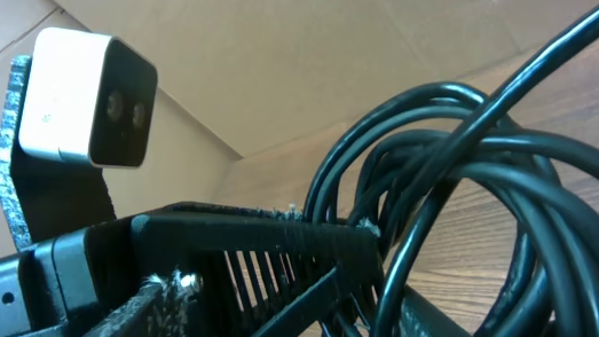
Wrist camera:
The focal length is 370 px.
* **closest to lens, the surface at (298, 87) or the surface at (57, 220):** the surface at (57, 220)
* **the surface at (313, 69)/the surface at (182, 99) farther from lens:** the surface at (182, 99)
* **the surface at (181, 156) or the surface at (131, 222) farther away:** the surface at (181, 156)
